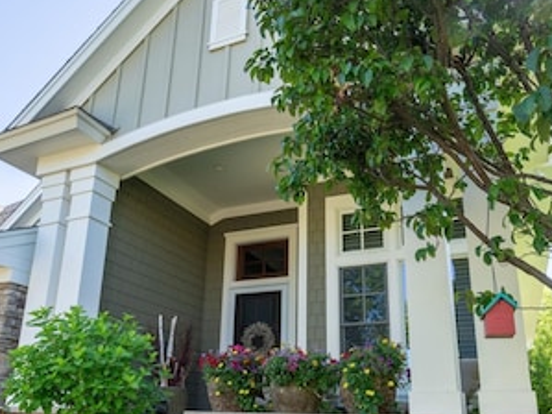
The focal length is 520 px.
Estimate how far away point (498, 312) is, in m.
4.102
